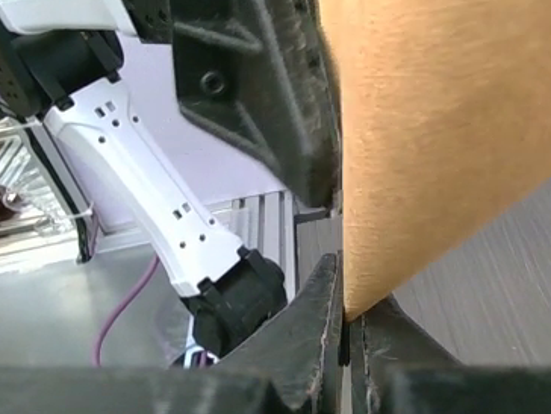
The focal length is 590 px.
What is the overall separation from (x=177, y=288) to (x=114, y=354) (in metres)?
0.211

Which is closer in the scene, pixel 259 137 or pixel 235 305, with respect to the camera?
pixel 259 137

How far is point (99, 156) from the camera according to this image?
1.693 feet

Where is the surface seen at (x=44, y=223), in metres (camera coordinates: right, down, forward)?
(-0.349, 0.025, 0.962)

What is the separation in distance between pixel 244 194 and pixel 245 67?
0.741 m

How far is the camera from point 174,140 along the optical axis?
838mm

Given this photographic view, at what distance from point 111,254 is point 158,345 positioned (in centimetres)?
21.2

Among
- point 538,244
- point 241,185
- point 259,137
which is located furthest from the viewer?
point 241,185

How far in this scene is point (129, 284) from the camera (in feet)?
2.640

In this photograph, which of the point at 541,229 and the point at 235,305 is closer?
the point at 235,305

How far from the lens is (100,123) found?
20.17 inches

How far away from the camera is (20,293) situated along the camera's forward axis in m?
0.849

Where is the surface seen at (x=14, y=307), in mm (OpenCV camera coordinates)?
(-340, 131, 832)

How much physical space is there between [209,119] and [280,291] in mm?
413

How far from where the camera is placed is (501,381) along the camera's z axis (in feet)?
0.108

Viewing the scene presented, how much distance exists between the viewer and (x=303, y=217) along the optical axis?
831 mm

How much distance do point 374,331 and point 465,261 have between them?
62.2 centimetres

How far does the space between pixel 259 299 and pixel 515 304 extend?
10.96 inches

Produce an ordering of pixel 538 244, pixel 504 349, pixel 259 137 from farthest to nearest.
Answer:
pixel 538 244
pixel 504 349
pixel 259 137

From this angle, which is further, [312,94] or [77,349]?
[77,349]

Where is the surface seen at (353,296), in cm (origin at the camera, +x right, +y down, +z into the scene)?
(1.5, 1.7, 11.0)

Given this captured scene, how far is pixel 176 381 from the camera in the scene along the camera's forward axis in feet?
0.122

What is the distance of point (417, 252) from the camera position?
0.102 meters
